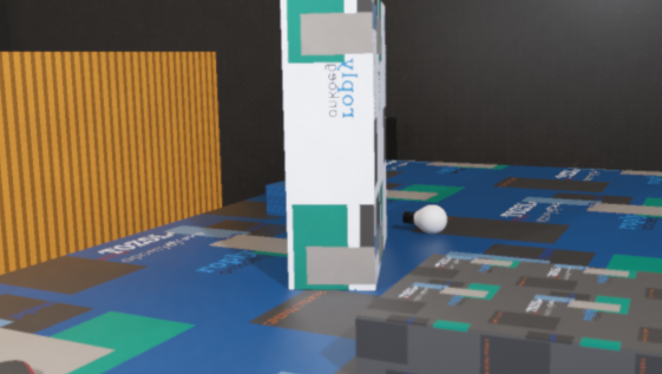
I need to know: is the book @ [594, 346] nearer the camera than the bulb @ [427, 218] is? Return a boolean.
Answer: true
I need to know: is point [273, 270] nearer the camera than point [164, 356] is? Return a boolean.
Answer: false
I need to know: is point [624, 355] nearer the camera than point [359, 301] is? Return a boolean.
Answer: true
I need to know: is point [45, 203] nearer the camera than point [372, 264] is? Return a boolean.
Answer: false
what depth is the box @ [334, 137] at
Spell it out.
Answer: fifty-three centimetres
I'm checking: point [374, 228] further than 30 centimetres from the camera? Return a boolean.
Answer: true
